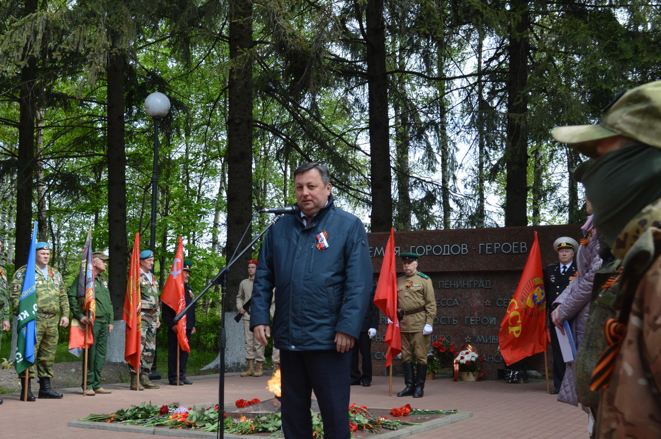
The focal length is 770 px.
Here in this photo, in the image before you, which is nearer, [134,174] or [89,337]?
[89,337]

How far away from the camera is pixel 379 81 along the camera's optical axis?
17.9m

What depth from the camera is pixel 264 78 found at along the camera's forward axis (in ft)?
53.1

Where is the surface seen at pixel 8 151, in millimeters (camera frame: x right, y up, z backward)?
(-10559, 2246, -25004)

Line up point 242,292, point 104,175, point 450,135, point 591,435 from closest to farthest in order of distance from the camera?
1. point 591,435
2. point 242,292
3. point 450,135
4. point 104,175

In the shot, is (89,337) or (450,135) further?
(450,135)

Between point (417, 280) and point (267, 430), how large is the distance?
5.17 meters

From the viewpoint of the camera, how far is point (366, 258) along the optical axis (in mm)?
5500

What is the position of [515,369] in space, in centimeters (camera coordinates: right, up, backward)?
(333, -269, -1383)

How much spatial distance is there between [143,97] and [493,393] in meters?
12.6

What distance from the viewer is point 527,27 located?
1545 cm

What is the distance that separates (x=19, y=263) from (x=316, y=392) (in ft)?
53.7

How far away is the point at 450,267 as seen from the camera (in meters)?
14.9

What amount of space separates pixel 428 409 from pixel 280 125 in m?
10.5

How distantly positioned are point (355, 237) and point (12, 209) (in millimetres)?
29346

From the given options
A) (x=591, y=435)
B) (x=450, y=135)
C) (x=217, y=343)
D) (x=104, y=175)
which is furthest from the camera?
(x=104, y=175)

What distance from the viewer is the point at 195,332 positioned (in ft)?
78.3

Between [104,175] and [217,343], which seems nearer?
[217,343]

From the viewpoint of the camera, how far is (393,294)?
12.1 meters

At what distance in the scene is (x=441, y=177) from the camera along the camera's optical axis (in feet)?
63.0

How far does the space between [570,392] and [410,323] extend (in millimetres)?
7163

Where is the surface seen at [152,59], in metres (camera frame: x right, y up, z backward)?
(-6.83, 6.13, -29.48)

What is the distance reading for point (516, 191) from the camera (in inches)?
692
